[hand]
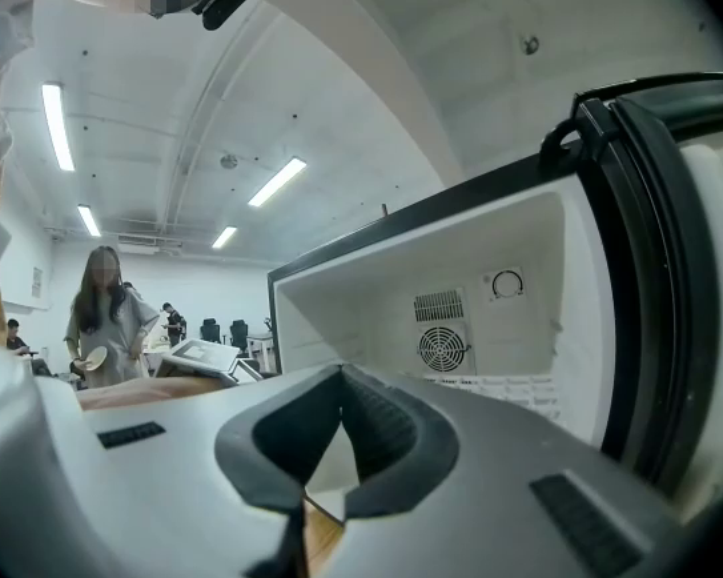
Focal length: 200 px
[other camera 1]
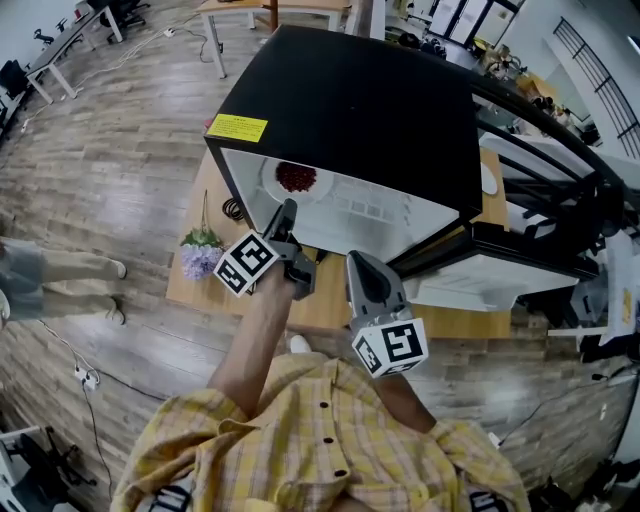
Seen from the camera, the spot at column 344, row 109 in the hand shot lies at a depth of 2.08 m.
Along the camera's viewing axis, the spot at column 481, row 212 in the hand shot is 0.12 m out.
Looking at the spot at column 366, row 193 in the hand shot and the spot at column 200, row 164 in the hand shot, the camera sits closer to the spot at column 200, row 164 in the hand shot.
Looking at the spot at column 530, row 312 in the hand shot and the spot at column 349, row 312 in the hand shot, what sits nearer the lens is the spot at column 530, row 312 in the hand shot.
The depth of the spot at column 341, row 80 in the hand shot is 1.62 m.
